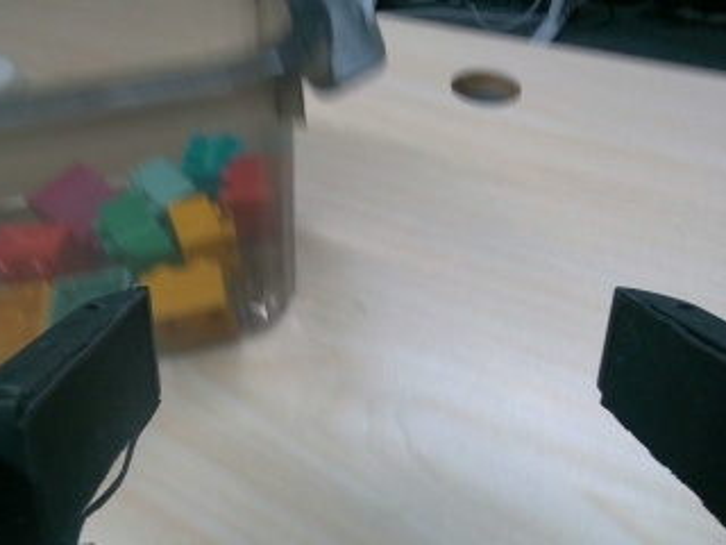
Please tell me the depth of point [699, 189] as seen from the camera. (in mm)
Depth: 289 mm.
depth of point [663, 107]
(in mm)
Estimated at 345 mm.
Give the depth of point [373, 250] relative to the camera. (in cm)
It's roughly 25.3 cm from the lens.
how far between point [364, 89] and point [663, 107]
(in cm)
Estimated: 20.5 cm.
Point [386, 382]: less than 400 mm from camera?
Yes
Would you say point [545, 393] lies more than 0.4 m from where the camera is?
No
